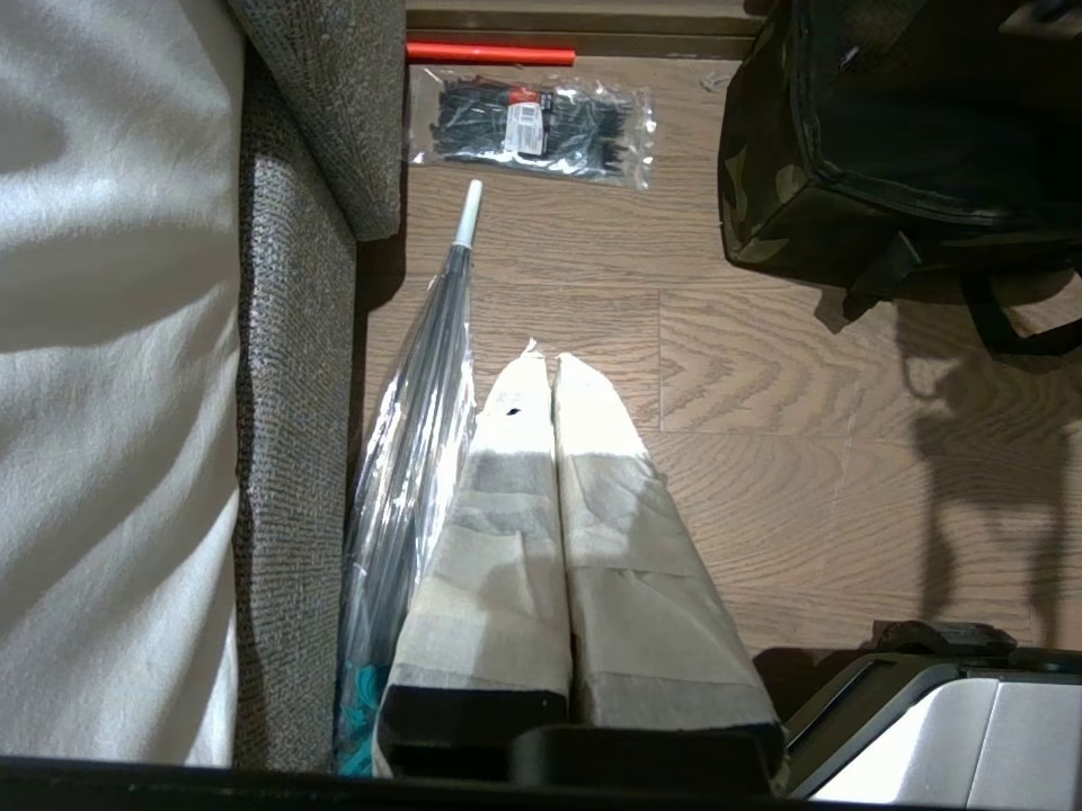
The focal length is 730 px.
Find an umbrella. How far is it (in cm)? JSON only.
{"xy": [425, 407], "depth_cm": 63.5}
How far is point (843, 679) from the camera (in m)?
0.443
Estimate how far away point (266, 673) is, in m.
0.350
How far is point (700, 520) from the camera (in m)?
0.640
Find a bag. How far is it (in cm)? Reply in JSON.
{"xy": [960, 144], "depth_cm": 50.5}
